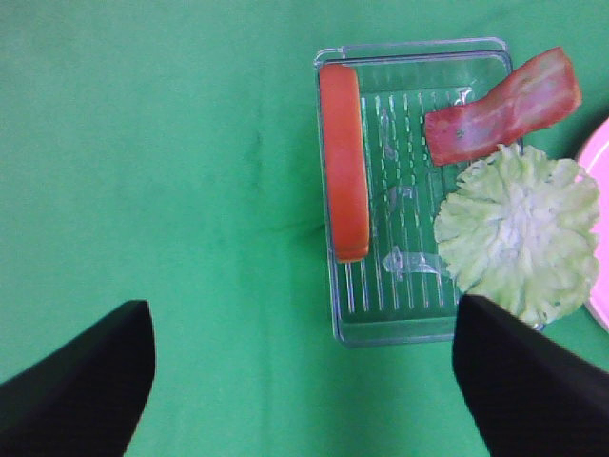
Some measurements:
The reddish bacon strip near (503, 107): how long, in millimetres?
around 106mm
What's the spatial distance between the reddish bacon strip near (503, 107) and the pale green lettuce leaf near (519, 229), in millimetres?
around 84mm
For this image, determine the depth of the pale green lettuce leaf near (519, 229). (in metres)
around 0.311m
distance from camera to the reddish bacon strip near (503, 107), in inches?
around 12.6in
